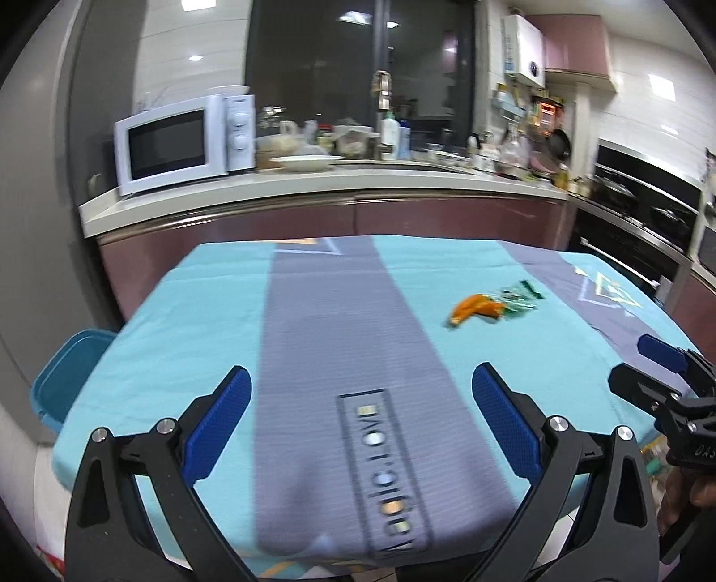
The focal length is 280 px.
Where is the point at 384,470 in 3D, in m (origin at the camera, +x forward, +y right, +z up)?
(0.163, 0.016, -0.125)

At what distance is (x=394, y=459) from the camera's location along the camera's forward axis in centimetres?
17.1

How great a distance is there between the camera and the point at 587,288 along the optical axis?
1.280 ft

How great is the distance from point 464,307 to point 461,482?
0.21 meters

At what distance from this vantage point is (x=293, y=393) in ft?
0.72

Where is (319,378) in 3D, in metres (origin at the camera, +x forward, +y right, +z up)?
(0.235, -0.037, -0.078)

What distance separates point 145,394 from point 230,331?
121 mm

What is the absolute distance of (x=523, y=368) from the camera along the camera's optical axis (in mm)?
241

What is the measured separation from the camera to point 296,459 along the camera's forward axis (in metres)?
0.17

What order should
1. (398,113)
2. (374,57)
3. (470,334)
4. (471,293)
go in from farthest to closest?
(398,113), (374,57), (471,293), (470,334)

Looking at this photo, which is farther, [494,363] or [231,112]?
[231,112]

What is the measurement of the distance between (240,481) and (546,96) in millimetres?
2582

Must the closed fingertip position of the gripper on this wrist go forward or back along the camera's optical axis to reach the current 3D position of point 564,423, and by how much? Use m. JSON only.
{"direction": "back", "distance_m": 0.071}

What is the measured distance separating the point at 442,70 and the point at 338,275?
5.925 feet

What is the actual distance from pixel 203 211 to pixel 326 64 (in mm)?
1079

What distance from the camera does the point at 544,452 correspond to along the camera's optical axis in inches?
2.18

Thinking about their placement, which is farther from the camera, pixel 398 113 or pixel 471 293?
pixel 398 113

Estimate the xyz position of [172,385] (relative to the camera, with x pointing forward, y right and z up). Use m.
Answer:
(0.203, -0.177, -0.088)

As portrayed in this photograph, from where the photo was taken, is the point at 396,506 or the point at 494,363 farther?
the point at 494,363

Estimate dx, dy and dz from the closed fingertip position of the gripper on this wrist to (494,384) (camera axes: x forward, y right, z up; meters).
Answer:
(-0.041, 0.050, 0.000)

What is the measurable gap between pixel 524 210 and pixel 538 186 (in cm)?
29.2

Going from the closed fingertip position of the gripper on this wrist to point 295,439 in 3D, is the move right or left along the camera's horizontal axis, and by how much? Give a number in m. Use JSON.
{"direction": "left", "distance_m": 0.049}

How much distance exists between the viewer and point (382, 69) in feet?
3.82

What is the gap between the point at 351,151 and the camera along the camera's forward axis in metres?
1.13

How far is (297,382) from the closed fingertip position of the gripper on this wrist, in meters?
0.12

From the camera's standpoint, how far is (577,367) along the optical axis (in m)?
0.23

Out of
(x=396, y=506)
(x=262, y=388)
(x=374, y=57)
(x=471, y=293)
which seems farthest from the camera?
(x=374, y=57)
